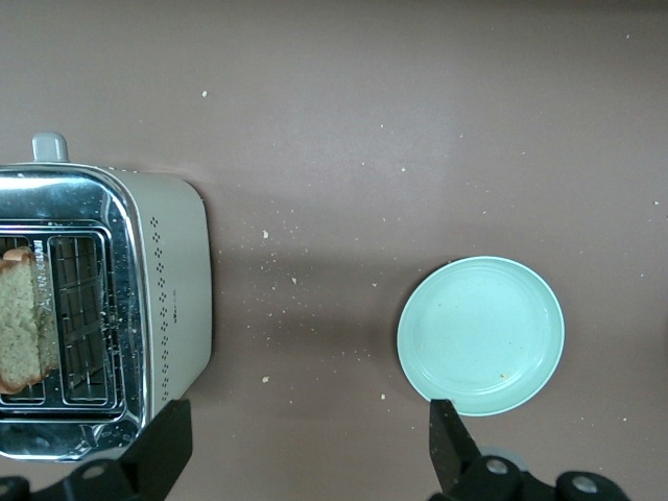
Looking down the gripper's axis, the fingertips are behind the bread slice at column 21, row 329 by 13.9 cm.
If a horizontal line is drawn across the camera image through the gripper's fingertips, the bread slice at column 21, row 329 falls above it.
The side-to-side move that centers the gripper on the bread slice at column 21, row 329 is 23.0 cm left.
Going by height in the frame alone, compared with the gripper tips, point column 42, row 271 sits higher.
